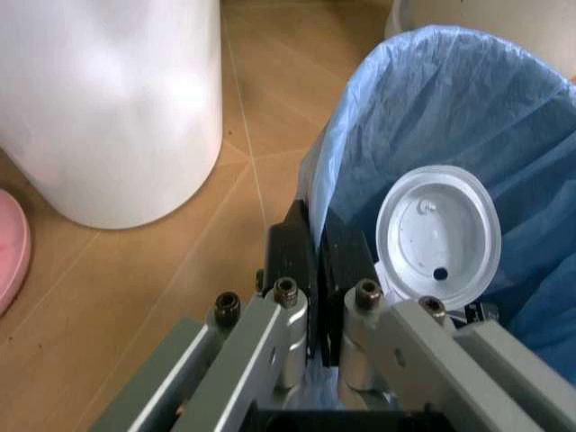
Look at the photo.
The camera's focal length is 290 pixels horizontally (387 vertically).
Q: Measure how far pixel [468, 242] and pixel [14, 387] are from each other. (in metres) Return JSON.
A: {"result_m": 0.543}
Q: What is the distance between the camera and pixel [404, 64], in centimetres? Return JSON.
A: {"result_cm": 16.2}
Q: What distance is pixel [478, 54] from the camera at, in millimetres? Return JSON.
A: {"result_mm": 168}
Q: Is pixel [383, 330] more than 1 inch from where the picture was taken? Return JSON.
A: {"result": true}
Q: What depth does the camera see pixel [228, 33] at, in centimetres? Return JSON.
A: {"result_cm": 72.6}
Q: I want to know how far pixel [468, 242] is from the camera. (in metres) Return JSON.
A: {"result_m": 0.223}
